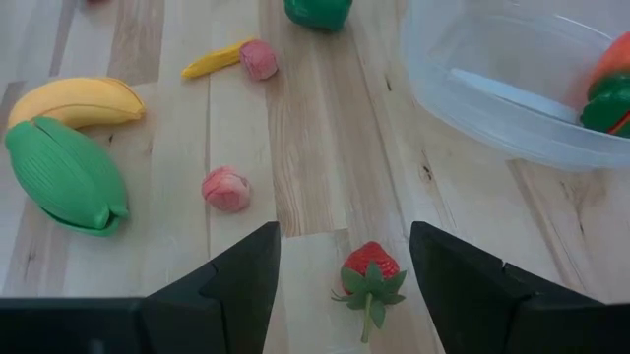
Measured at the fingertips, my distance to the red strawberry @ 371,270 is 2.5 inches.
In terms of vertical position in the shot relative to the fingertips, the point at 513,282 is further down.
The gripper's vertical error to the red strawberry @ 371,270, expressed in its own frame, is 1.8 inches down.
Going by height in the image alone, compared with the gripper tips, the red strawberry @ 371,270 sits lower.
